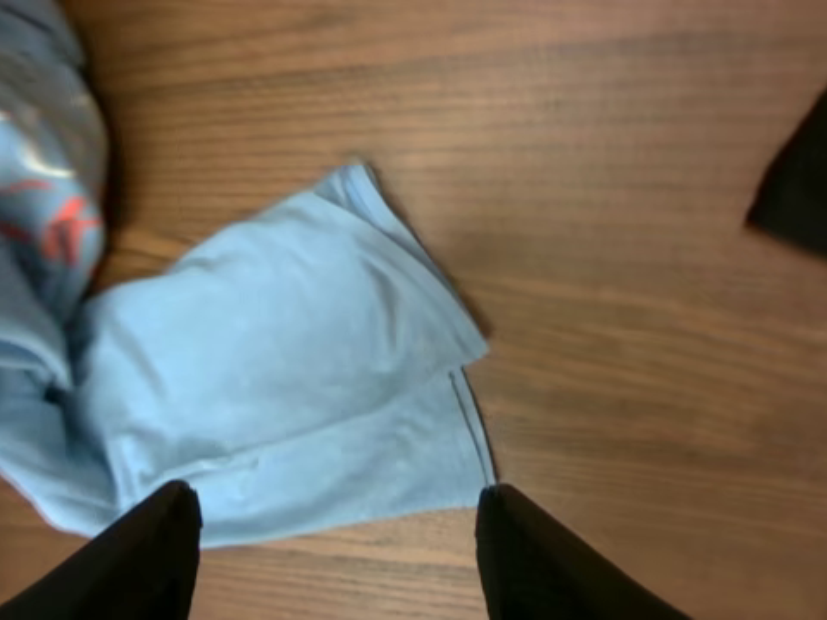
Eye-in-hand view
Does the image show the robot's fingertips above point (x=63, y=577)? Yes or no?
Yes.
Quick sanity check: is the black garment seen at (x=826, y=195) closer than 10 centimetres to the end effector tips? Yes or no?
No.
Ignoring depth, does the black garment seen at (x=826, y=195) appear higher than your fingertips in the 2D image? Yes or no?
Yes.
